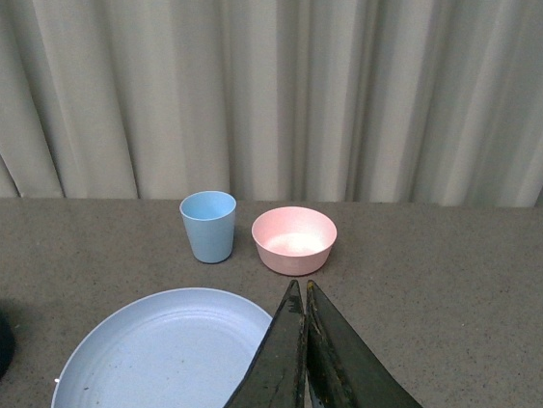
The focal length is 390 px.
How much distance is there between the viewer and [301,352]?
0.245ft

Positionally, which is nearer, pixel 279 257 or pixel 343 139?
pixel 279 257

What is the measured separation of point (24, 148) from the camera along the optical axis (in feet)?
2.080

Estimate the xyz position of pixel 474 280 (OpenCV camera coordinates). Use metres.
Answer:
(0.270, 0.102, 0.517)

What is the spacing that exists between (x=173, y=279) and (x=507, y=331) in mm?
411

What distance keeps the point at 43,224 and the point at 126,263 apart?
0.666 ft

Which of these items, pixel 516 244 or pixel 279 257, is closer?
pixel 279 257

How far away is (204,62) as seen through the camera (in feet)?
1.901

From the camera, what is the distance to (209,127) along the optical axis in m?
0.633

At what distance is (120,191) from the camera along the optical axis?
0.696m

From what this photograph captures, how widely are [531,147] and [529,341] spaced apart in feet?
1.172

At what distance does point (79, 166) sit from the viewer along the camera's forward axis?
0.658 meters

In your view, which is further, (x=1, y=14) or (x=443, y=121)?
(x=443, y=121)

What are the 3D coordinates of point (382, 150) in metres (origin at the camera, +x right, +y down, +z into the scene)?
(0.190, -0.091, 0.666)

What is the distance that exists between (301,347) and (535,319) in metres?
0.502

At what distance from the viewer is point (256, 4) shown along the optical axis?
544 millimetres

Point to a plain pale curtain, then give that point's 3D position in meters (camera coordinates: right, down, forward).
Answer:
[260,74], at (-0.017, -0.201, 0.595)

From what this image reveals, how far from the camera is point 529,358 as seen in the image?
41.1 cm
